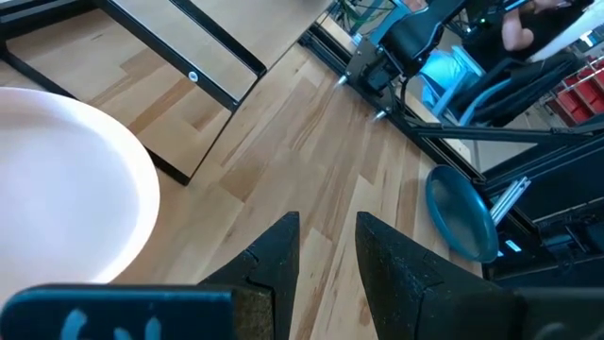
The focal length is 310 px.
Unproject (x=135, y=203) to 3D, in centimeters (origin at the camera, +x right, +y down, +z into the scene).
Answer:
(-15.3, 2.8, 27.5)

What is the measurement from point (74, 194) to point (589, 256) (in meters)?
1.00

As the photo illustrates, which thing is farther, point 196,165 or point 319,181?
point 319,181

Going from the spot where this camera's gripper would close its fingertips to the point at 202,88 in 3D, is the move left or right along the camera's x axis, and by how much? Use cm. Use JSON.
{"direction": "left", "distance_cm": 8.2}

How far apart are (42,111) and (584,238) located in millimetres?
1006

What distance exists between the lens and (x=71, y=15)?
0.34m

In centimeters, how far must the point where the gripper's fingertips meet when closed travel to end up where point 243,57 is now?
12.8

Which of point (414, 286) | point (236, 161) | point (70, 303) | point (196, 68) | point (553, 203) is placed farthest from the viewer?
point (553, 203)

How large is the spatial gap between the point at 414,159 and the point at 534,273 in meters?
0.51

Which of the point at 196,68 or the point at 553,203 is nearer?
the point at 196,68

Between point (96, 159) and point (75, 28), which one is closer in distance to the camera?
point (96, 159)

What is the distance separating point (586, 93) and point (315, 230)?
16.837 feet

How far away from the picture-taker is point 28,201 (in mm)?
239

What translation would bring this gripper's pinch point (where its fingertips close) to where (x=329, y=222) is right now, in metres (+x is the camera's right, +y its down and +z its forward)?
(0.025, 0.048, 0.304)

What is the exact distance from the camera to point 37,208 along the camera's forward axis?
240mm

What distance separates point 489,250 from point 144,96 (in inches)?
24.28

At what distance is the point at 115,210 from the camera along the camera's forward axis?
26.9 centimetres

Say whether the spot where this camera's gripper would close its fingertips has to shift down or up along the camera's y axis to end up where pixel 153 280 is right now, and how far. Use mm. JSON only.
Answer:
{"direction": "down", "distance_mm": 74}

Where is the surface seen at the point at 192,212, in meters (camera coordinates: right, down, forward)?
(-0.113, 0.041, 0.312)

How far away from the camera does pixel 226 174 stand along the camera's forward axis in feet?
1.17

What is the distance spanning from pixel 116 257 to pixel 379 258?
244mm

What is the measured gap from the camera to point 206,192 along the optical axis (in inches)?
13.04

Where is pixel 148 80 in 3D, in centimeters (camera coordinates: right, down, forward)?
(-18.3, -10.8, 35.7)

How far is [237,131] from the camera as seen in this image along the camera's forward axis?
15.67 inches

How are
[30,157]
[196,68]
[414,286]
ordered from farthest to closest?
[30,157] > [196,68] > [414,286]

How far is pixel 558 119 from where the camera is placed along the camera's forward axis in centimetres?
405.4

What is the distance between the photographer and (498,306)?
0.04 m
